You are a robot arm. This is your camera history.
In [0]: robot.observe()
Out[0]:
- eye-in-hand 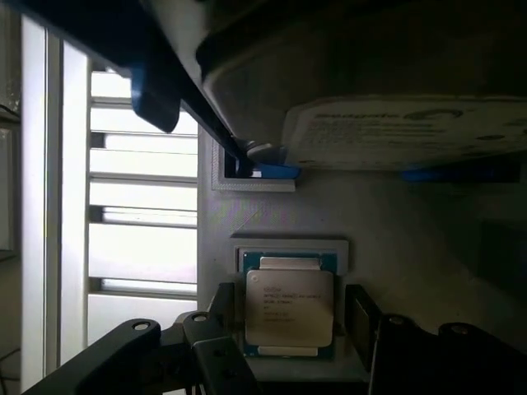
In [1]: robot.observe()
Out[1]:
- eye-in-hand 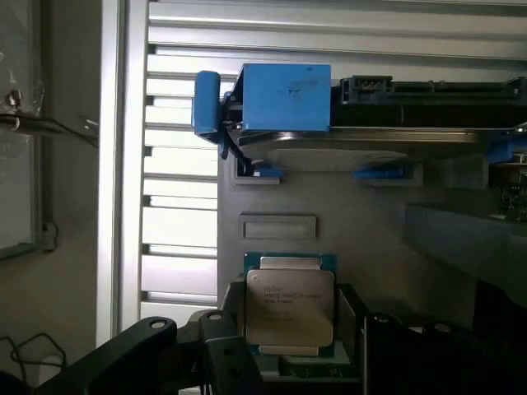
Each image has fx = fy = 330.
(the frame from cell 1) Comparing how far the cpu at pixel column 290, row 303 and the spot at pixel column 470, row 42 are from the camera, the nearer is the cpu at pixel column 290, row 303.
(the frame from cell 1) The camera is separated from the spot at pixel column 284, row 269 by 14.8 cm.
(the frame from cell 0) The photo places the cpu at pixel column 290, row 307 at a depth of 15.4 cm.
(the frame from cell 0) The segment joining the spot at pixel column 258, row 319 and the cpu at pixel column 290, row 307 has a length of 1.7 cm.
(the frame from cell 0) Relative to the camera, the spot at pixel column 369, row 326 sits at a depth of 11.5 cm.
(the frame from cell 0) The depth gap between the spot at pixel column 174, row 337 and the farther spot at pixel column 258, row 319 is 5.3 cm.
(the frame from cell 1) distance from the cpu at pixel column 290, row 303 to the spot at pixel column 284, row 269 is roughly 1.5 cm
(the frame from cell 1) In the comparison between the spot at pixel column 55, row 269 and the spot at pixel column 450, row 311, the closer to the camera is the spot at pixel column 450, row 311.
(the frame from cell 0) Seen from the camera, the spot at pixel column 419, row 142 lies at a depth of 7.8 cm.
